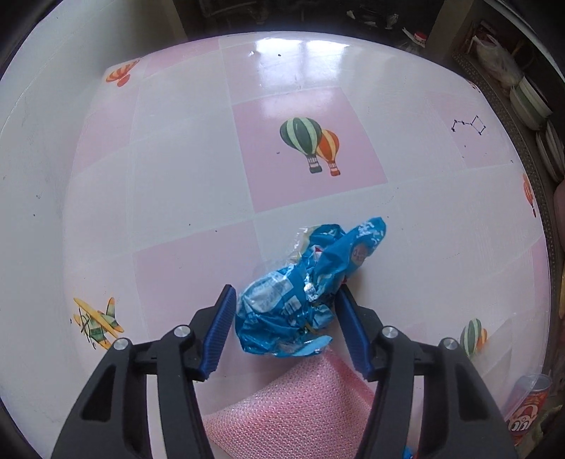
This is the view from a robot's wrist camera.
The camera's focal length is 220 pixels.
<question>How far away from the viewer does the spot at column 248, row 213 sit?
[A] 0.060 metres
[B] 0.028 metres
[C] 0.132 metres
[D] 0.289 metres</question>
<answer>[C] 0.132 metres</answer>
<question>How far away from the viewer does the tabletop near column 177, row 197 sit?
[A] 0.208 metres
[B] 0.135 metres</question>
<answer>[B] 0.135 metres</answer>
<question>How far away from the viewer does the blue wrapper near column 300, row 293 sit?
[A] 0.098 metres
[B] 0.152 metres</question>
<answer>[A] 0.098 metres</answer>
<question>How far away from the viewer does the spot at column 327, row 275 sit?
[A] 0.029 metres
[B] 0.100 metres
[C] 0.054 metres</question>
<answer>[B] 0.100 metres</answer>
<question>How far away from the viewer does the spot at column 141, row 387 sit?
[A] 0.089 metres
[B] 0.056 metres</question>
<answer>[B] 0.056 metres</answer>
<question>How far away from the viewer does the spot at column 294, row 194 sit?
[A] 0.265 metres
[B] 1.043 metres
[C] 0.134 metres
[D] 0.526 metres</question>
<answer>[C] 0.134 metres</answer>
